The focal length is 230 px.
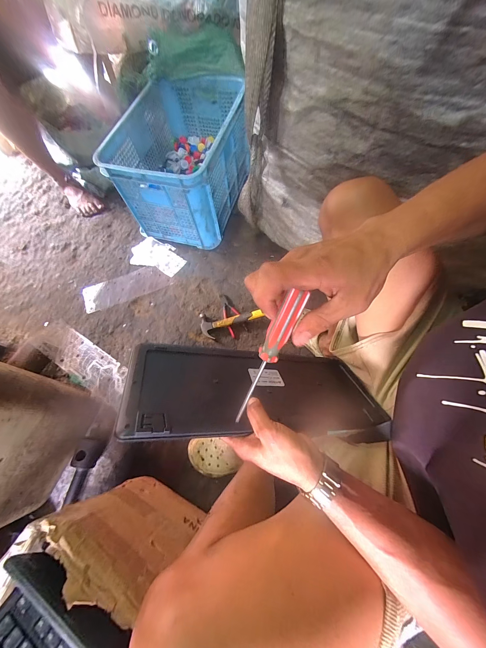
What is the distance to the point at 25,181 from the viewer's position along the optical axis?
1.038m

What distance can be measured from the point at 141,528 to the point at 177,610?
0.657ft

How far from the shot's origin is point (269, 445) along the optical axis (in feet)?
0.910

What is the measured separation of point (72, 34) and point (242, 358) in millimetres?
1100

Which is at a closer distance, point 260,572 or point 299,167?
point 260,572

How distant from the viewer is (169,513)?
44.8cm

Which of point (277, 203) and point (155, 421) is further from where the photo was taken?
point (277, 203)

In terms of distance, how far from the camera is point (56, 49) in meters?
0.745

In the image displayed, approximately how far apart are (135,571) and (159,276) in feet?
2.563

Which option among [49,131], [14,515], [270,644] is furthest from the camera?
[49,131]

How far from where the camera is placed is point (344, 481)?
274 mm

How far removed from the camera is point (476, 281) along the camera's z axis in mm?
641

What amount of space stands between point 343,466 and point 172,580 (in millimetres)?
273

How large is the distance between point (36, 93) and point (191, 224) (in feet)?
2.505

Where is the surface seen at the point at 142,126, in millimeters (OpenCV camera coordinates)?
(-360, -703, 834)

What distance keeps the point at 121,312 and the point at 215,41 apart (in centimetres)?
90.0

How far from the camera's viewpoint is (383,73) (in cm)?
33.4

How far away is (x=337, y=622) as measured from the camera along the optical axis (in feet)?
0.698

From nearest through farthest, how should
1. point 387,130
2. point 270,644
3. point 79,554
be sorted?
1. point 270,644
2. point 79,554
3. point 387,130

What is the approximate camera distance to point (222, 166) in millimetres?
785

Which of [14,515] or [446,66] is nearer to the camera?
[446,66]

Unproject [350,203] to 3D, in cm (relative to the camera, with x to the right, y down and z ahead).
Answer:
(16.2, -18.2, 35.3)

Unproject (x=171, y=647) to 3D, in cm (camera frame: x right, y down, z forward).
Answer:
(-5.7, 25.5, 18.4)
